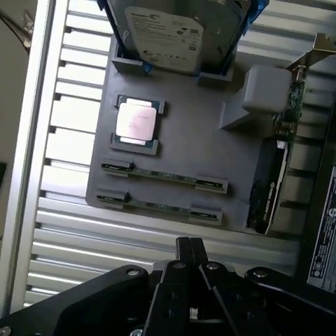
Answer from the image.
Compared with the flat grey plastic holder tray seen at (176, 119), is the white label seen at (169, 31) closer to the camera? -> Yes
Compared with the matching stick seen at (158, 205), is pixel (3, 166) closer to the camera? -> No
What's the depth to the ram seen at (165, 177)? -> 30.6 cm
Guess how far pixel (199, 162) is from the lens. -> 32.5 cm
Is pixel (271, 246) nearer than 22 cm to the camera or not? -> No
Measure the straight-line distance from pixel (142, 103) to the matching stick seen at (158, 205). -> 11.8 cm
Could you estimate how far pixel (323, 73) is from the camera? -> 32.9 cm
